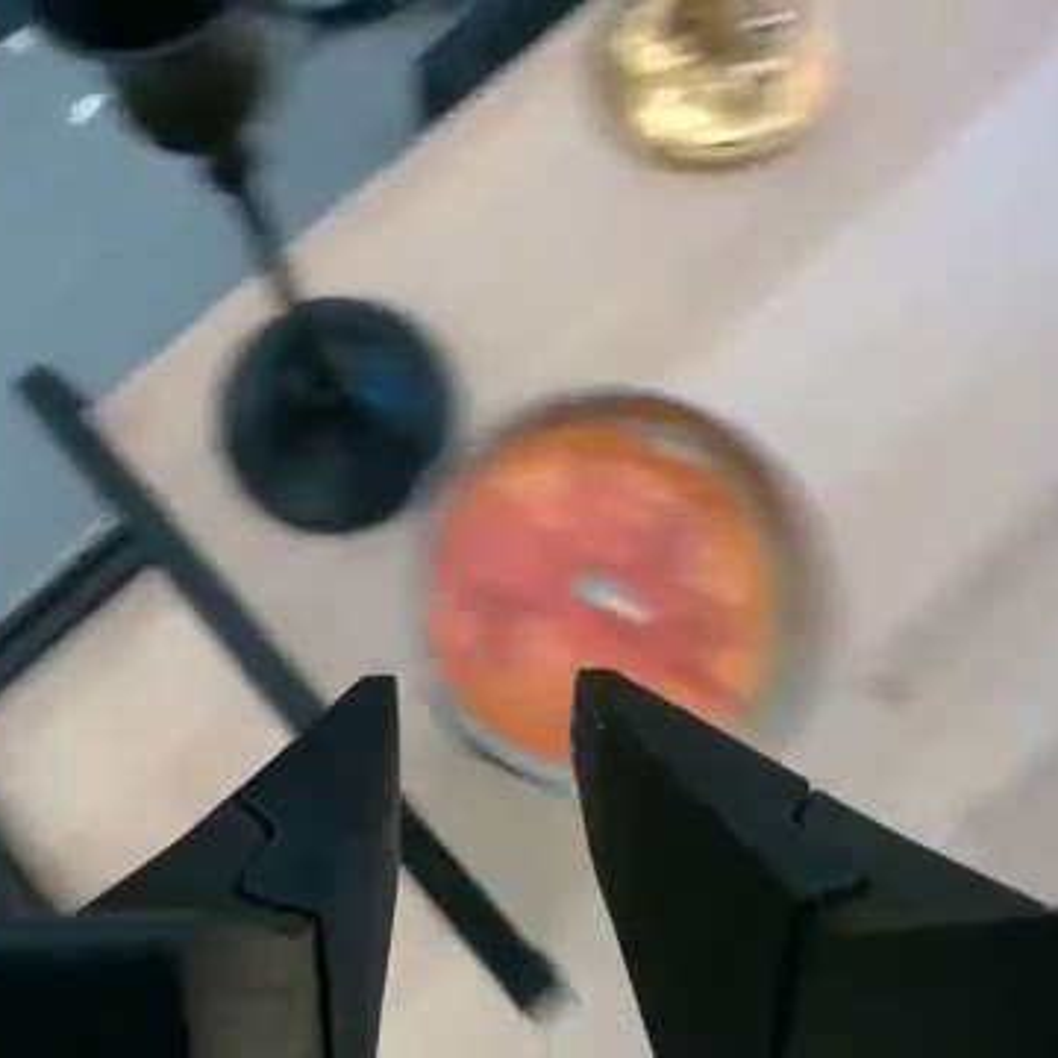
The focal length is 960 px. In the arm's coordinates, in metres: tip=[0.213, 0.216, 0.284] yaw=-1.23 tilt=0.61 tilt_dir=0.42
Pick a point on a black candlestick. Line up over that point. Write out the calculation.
Black candlestick: pixel (321, 398)
Spot straight below the gripper: (461, 753)
Error right in the picture ≈ -0.036 m
Error up in the picture ≈ 0.095 m
Picture right, in the arm's axes = (cos(yaw), sin(yaw)) = (cos(-1.23), sin(-1.23)) = (0.334, -0.942)
Picture up, in the arm's axes = (-sin(yaw), cos(yaw)) = (0.942, 0.334)
Move = error right * picture right + error up * picture up = -0.036 * (0.334, -0.942) + 0.095 * (0.942, 0.334) = (0.077, 0.066) m
Target = tip + move = (0.213, 0.216) + (0.077, 0.066) = (0.290, 0.282) m
Distance to move = sqrt(0.077^2 + 0.066^2) = 0.101 m
Lined up before moving (within 0.02 m)? 0.101 >= 0.02, so no
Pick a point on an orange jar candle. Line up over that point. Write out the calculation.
Orange jar candle: pixel (609, 589)
Spot straight below the gripper: (461, 753)
Error right in the picture ≈ 0.026 m
Error up in the picture ≈ 0.027 m
Picture right, in the arm's axes = (cos(yaw), sin(yaw)) = (cos(-1.23), sin(-1.23)) = (0.334, -0.942)
Picture up, in the arm's axes = (-sin(yaw), cos(yaw)) = (0.942, 0.334)
Move = error right * picture right + error up * picture up = 0.026 * (0.334, -0.942) + 0.027 * (0.942, 0.334) = (0.034, -0.015) m
Target = tip + move = (0.213, 0.216) + (0.034, -0.015) = (0.247, 0.201) m
Distance to move = sqrt(0.034^2 + (-0.015)^2) = 0.037 m
Lined up before moving (within 0.02 m)? 0.037 >= 0.02, so no
